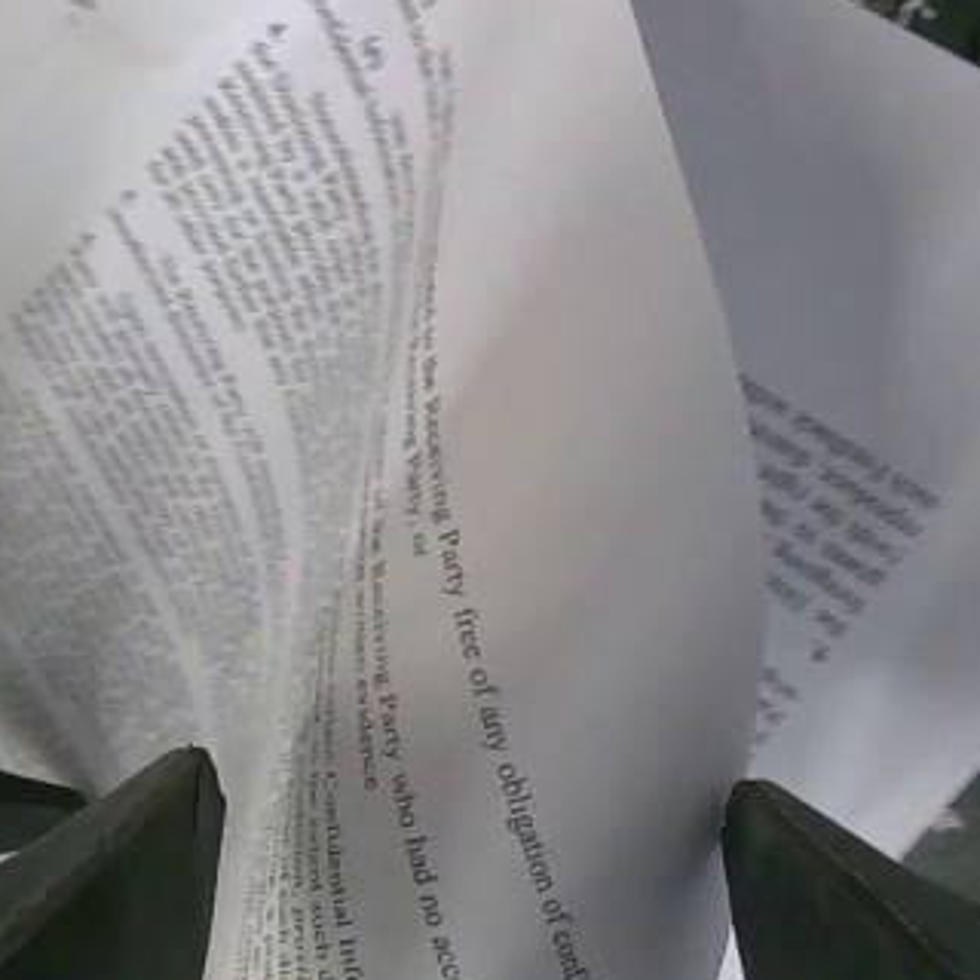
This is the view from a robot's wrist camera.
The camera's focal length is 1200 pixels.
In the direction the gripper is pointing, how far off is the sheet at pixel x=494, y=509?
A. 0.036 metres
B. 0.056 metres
A
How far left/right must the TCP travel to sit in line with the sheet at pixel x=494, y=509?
0.005 metres to the right.
